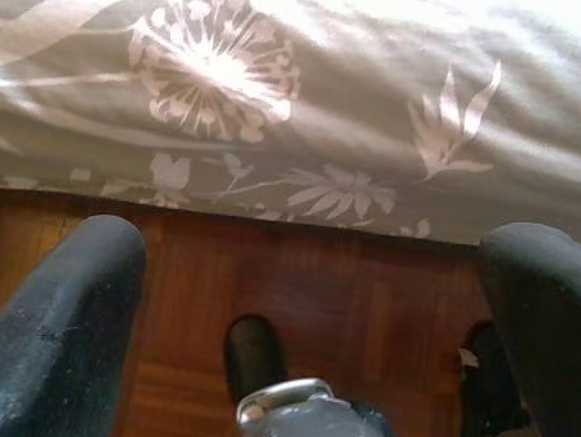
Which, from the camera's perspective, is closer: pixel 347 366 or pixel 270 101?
pixel 270 101

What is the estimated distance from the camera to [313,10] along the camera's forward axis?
0.861 feet

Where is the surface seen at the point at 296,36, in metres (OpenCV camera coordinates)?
(0.002, -0.091, 0.264)

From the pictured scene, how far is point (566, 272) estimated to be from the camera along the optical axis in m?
0.08

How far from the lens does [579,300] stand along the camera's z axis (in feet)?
0.24

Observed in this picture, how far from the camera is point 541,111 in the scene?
0.28 m

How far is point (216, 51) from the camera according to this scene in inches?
10.49

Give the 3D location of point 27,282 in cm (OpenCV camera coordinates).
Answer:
(-3.7, 0.9, 7.1)

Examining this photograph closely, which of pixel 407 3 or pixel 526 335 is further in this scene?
pixel 407 3

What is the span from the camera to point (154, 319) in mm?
663

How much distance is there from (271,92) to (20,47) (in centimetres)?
13.2

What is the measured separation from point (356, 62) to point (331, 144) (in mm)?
46

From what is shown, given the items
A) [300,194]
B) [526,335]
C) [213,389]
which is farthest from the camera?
[213,389]

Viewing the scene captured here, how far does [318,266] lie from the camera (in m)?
0.68

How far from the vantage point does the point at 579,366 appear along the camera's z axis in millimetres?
73

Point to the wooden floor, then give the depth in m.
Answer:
(247, 282), 0.673 m

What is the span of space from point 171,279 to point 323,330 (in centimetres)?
20.6

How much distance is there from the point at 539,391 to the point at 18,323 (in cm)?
7.7
